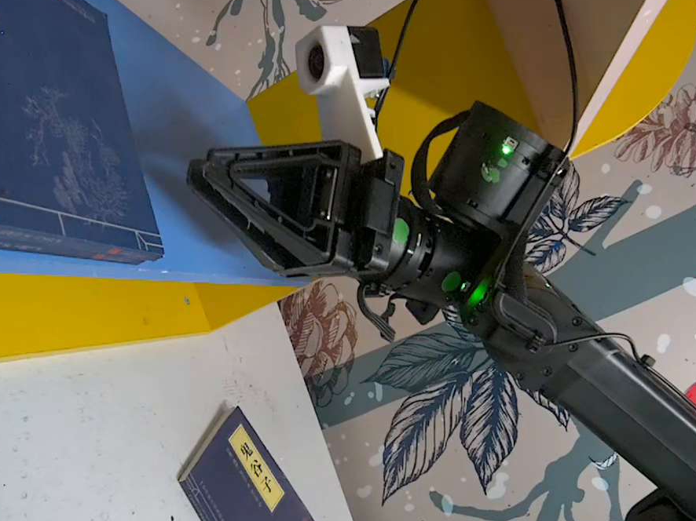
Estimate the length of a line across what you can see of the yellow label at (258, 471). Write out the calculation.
Physical span ≈ 9.1 cm
Endpoints: (234, 431), (277, 503)
Span in pixels = √((277 - 234)² + (503 - 431)²) = 84 px
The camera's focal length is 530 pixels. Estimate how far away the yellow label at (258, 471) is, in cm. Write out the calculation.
Distance from the camera = focal length · physical span / span in pixels = 530 · 9.1 / 84 = 57.4 cm
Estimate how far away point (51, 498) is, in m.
0.357
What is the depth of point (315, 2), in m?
0.746
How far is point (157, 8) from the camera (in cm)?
65.3
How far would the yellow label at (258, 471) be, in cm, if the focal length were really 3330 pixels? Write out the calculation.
Distance from the camera = focal length · physical span / span in pixels = 3330 · 9.1 / 84 = 360.8 cm
